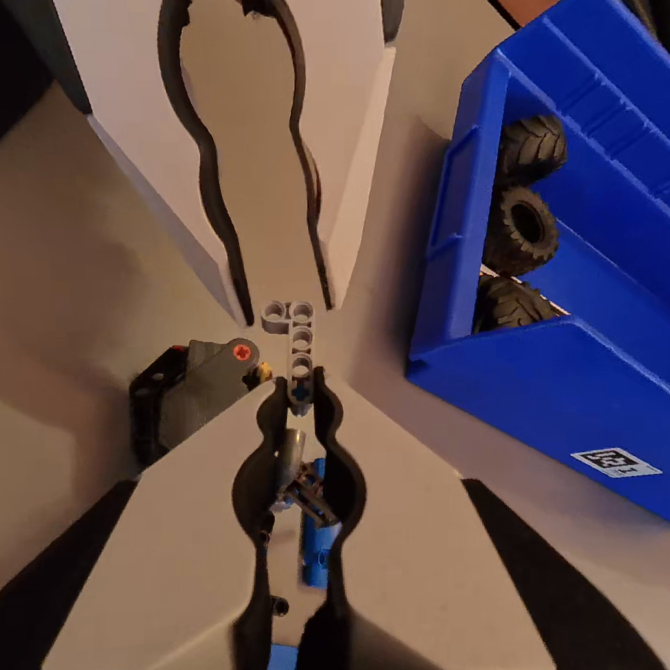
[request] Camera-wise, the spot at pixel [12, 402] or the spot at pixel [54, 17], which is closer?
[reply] the spot at pixel [54, 17]
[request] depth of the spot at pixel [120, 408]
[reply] ~0.198 metres
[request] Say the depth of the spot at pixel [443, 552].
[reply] ~0.076 metres
